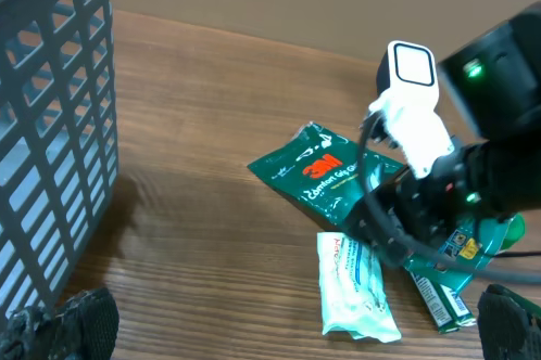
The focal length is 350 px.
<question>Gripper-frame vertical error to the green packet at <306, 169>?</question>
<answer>11.8 centimeters down</answer>
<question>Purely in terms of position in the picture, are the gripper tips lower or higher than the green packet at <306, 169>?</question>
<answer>lower</answer>
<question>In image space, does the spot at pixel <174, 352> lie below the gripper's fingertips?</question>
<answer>yes</answer>
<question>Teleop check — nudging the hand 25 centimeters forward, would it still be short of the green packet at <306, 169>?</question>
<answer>yes</answer>
